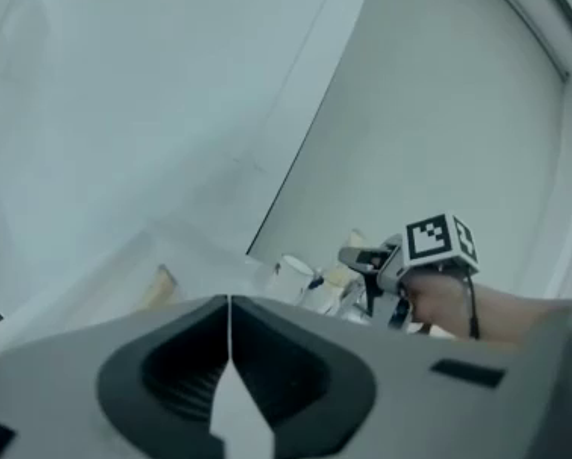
Which is closest to the camera between point (391, 229) and point (258, 61)?
[A] point (258, 61) [B] point (391, 229)
Answer: [A]
Point (419, 197) is how far from point (258, 61)?
[A] 31.6 cm [B] 21.6 cm [C] 67.7 cm [D] 46.2 cm
Answer: [C]
Depth order question: does point (123, 309) come after point (419, 197) going away from the camera?
[A] Yes [B] No
Answer: [B]
Distance of point (307, 58) from the lens?
[A] 66.2 cm [B] 43.9 cm
Answer: [B]
Compute the depth of point (241, 11) in camera coordinates.
[A] 17.9 cm [B] 37.7 cm [C] 79.5 cm [D] 8.5 cm
Answer: [B]
How far away does point (20, 152) sit from the point where this was shot?
[A] 34.1 cm [B] 18.3 cm
Answer: [A]
How far apart, point to point, are point (20, 152) and point (391, 229)?
[A] 234.4 cm [B] 117.3 cm [C] 29.4 cm [D] 58.7 cm
Answer: [B]
how far is it point (307, 58) to point (123, 309)
[A] 59.5 cm [B] 130.1 cm
Answer: [A]
